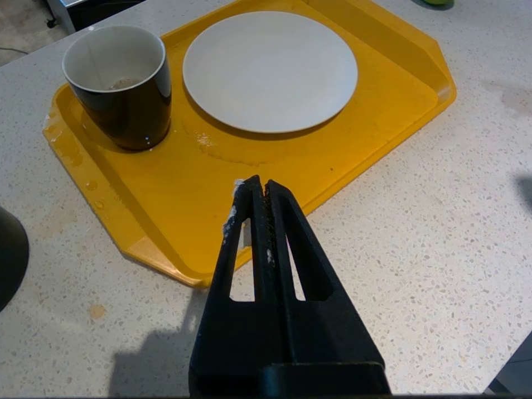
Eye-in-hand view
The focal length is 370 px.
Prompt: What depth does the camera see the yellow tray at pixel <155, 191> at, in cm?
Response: Somewhere near 36.5 centimeters.

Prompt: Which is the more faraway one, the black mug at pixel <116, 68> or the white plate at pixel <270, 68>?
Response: I think the white plate.

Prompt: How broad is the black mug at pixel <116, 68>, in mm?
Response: Roughly 82 millimeters.

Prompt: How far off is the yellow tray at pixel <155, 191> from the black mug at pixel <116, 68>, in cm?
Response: Close to 12.9 centimeters.

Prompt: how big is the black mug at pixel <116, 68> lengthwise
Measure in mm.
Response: Looks like 116 millimeters.

